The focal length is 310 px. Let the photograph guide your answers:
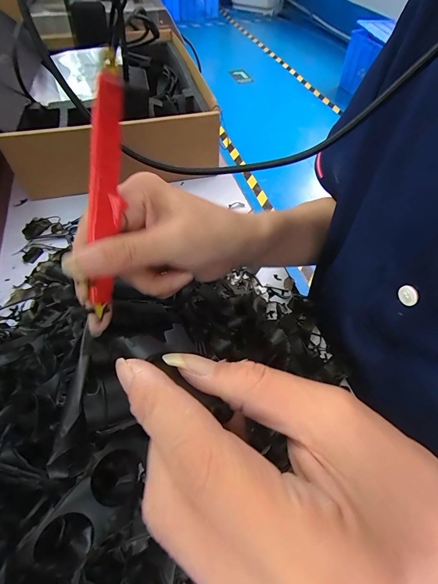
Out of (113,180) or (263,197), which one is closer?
(113,180)

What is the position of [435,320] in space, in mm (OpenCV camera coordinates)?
(112, 15, 158)

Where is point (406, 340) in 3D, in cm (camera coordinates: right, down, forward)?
(11.1, 2.9, 18.1)

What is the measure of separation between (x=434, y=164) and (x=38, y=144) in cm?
39.1

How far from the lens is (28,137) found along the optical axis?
34.2 cm

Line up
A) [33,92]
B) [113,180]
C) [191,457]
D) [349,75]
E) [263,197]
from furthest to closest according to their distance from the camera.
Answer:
[349,75], [263,197], [33,92], [113,180], [191,457]

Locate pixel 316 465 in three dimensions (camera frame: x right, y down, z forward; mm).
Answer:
(28, 51, 89)

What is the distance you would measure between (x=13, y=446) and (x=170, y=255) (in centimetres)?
13.2

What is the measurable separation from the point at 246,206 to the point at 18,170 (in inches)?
11.45

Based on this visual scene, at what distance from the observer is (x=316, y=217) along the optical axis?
0.269 metres

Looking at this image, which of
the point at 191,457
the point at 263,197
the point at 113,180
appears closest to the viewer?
the point at 191,457

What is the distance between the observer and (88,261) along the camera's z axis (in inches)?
6.06

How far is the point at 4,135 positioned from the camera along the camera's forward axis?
0.333 meters

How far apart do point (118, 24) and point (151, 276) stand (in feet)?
1.022

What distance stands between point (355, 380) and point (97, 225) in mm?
207

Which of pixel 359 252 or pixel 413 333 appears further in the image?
pixel 359 252

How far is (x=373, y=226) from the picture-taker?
212mm

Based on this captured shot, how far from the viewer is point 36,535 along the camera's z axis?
132 mm

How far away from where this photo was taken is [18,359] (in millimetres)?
204

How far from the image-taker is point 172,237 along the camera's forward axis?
166 mm

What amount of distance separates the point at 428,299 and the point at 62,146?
405mm

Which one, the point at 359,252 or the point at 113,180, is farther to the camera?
the point at 359,252

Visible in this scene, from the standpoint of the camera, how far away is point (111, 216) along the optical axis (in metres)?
0.165
